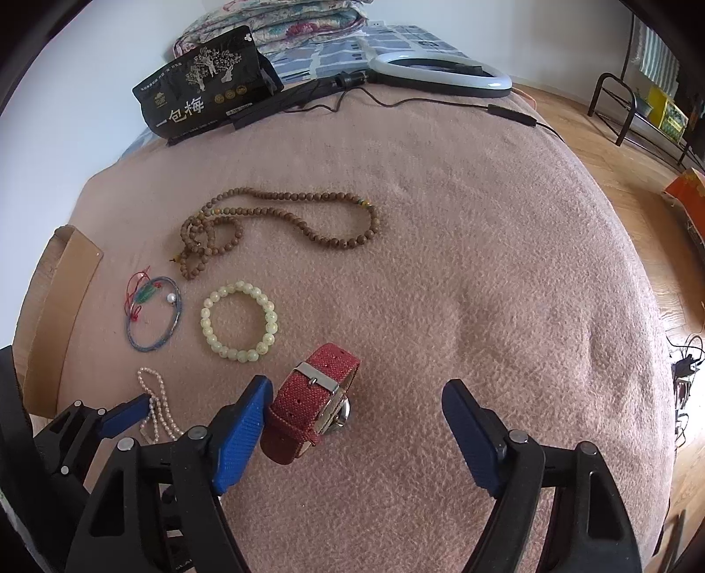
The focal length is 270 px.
> What distance separates pixel [409, 301] from the camera in mm?
169 mm
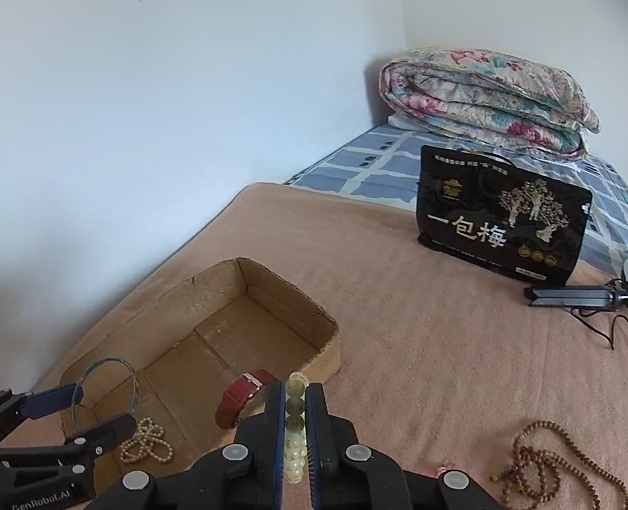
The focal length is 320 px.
> What distance separates pixel [407, 306] from the camera in mm?
355 mm
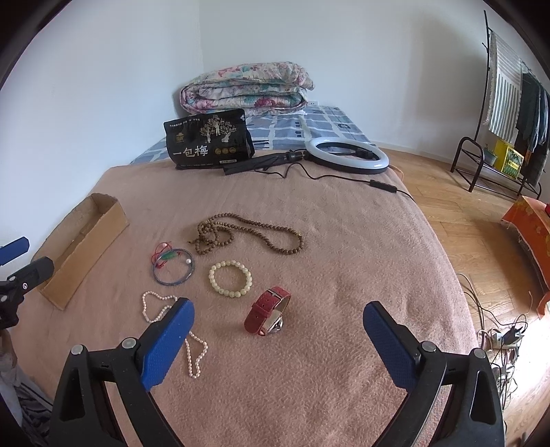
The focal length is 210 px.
> What distance separates pixel [361, 270] from the camera in mm?
293 mm
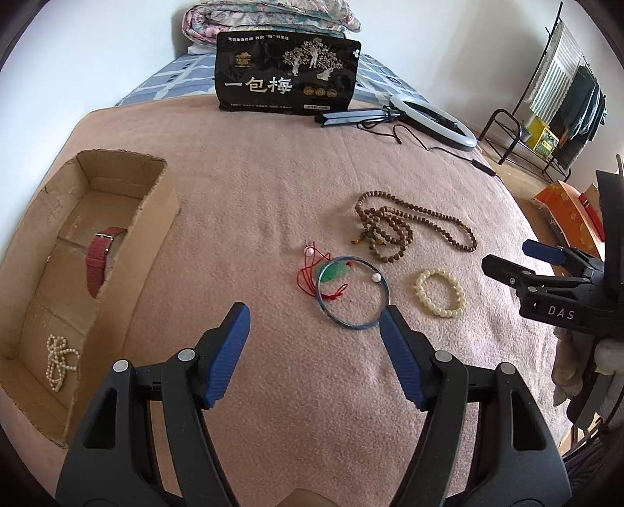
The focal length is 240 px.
> What distance separates pixel [308, 179] from the camera in mm?
279 mm
